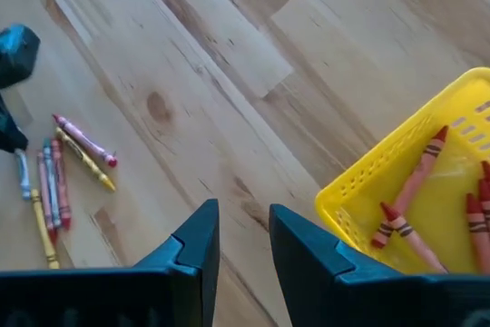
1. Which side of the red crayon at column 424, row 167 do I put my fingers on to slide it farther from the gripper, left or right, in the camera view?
left
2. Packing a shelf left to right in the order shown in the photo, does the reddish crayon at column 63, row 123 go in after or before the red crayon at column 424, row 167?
before
